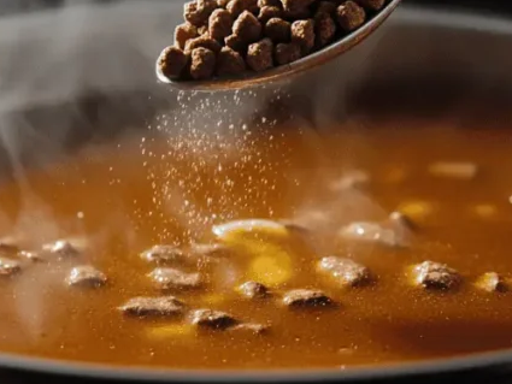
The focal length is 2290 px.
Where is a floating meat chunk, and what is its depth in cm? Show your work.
Pixel: (248, 228)
Edges: (210, 229), (287, 228)
Size in the image = sqrt((287 - 210)^2 + (229 - 228)^2) = 77 px
Actual size: about 2.0 cm
Depth = focal length * actual size / size in the image = 2290 * 2.0 / 77 = 59.5 cm
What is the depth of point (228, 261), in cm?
58.3
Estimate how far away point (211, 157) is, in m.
0.651
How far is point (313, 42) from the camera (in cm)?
57.1
